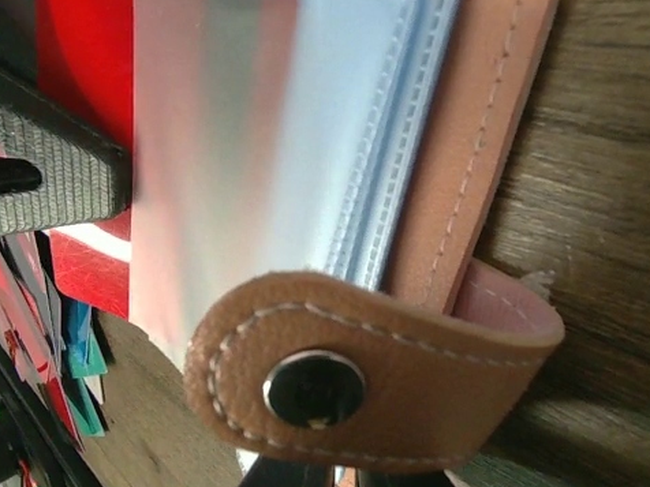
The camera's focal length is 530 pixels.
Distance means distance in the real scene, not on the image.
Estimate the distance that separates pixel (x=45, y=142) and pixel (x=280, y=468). Roughly 7.6 cm in a straight line.
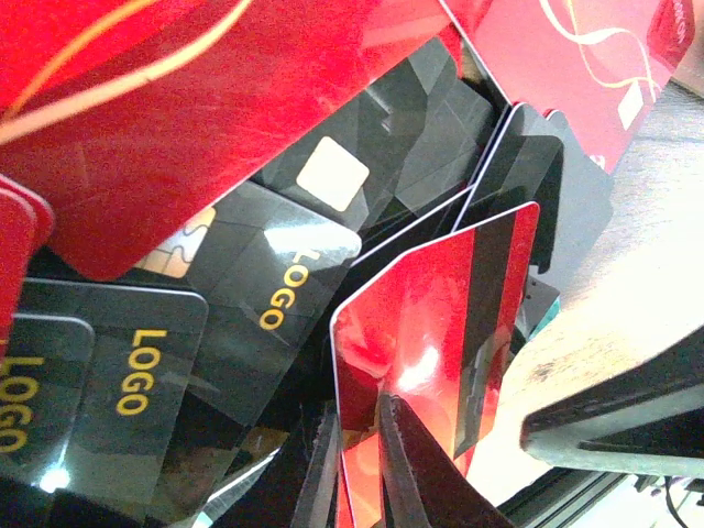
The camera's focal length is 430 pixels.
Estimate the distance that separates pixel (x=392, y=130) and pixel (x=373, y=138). Roughly 0.4 cm in a straight line.
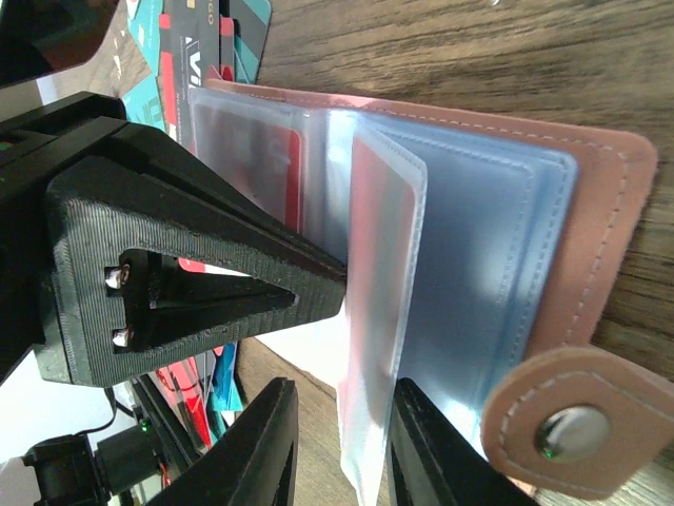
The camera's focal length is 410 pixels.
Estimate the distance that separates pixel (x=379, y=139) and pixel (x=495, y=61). Roughly 2.9 cm in a straight line.
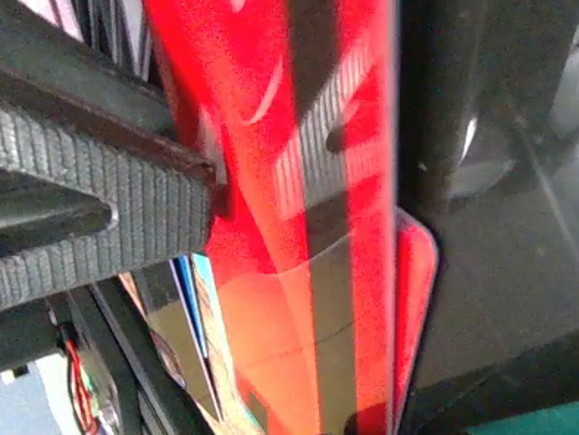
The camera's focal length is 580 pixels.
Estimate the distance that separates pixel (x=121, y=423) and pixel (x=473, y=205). Roughly 26.7 cm in a straight line.
